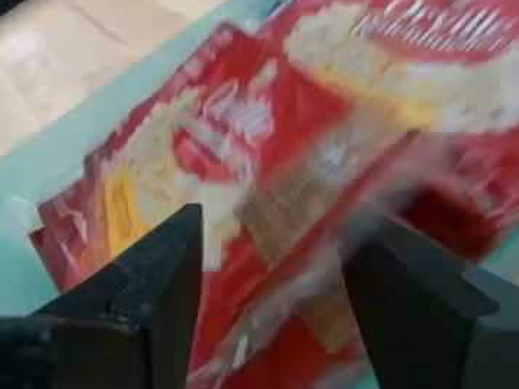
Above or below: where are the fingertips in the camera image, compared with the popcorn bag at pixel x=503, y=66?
The fingertips appear below the popcorn bag at pixel x=503, y=66 in the camera image.
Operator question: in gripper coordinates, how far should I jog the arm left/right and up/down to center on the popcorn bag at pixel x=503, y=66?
It's 8.9 cm right and 2.2 cm up.
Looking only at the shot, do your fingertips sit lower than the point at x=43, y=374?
No.
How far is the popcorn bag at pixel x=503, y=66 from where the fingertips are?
Estimated at 11.5 cm.
